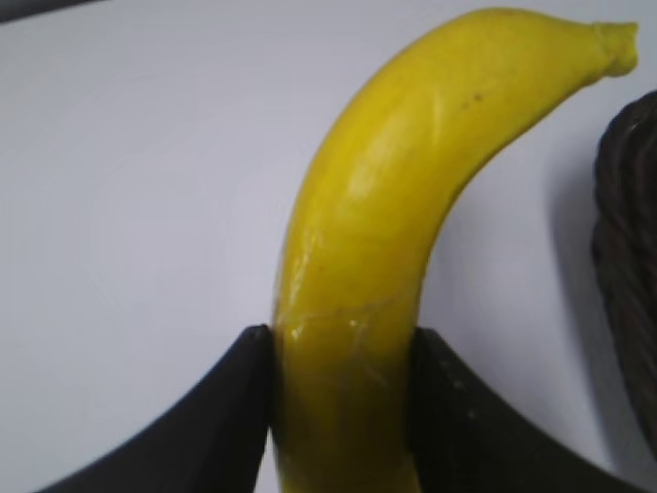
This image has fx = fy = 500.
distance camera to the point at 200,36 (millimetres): 350
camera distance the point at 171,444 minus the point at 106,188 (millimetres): -267
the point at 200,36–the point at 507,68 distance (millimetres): 307
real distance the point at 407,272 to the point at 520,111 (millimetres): 36
